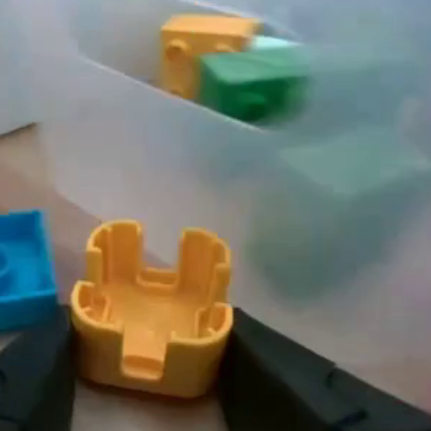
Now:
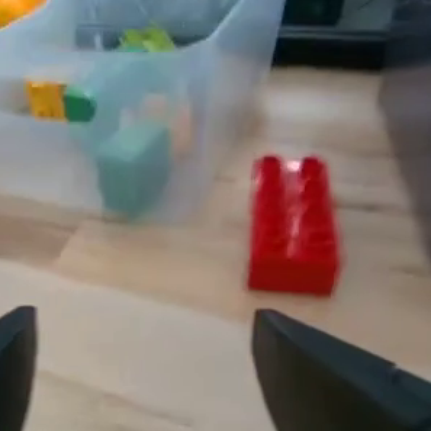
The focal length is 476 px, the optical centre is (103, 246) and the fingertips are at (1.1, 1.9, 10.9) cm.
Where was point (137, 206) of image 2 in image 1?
[313, 291]
